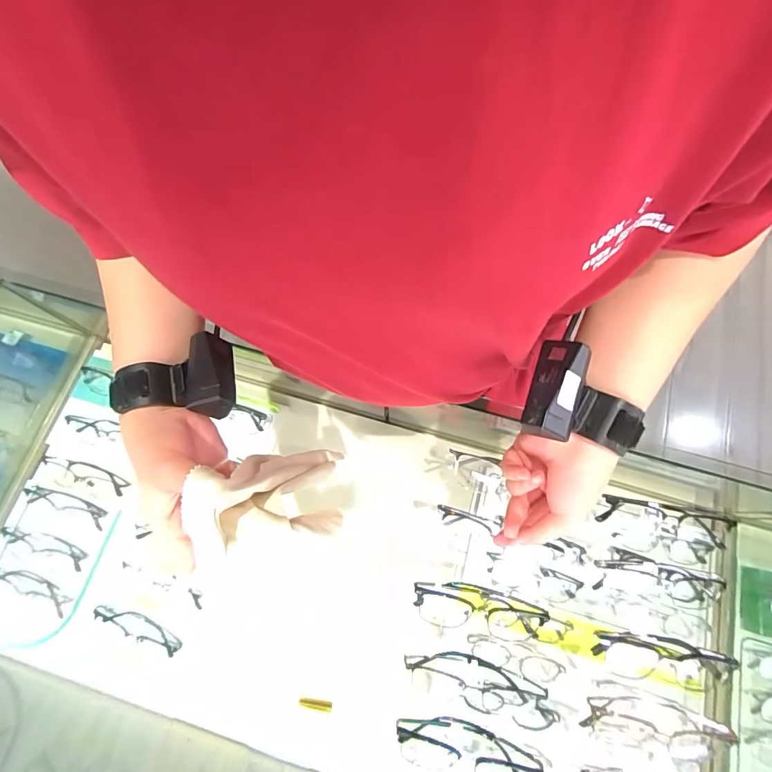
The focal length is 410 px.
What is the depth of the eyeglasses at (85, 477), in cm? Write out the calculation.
Edges: (41, 459), (129, 486)
Physical span ~ 15.2 cm
Span in pixels = sqrt((129 - 41)**2 + (486 - 459)**2) = 92 px
Distance from the camera = focal length * physical span / span in pixels = 410 * 15.2 / 92 = 67.7 cm
